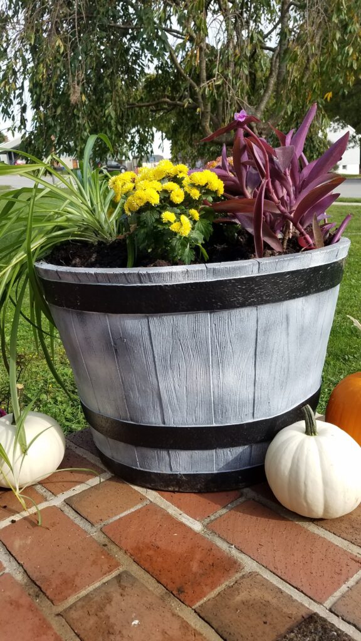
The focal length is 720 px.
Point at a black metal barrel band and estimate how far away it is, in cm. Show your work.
Pixel: (195, 292)
Edges: (48, 300), (338, 282)
Size in the image = √((338 − 48)² + (300 − 282)²) = 291 px
Real size ≈ 44.6 cm
Depth = focal length × real size ÷ size in the image = 720 × 44.6 ÷ 291 = 110.4 cm
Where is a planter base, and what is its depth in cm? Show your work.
Pixel: (187, 479)
Edges: (109, 471), (264, 480)
Size in the image = √((264 − 109)² + (480 − 471)²) = 155 px
Real size ≈ 26.7 cm
Depth = focal length × real size ÷ size in the image = 720 × 26.7 ÷ 155 = 124.0 cm
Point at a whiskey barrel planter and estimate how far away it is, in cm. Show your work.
Pixel: (196, 358)
Edges: (80, 390), (329, 325)
Size in the image = √((329 − 80)² + (390 − 325)²) = 257 px
Real size ≈ 41.8 cm
Depth = focal length × real size ÷ size in the image = 720 × 41.8 ÷ 257 = 117.1 cm
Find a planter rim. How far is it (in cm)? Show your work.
Pixel: (192, 267)
Edges: (43, 275), (346, 251)
Size in the image = √((346 − 43)² + (275 − 251)²) = 304 px
Real size ≈ 46.5 cm
Depth = focal length × real size ÷ size in the image = 720 × 46.5 ÷ 304 = 110.1 cm
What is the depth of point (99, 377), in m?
1.217
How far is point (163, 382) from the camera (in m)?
1.159
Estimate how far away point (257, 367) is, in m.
1.169
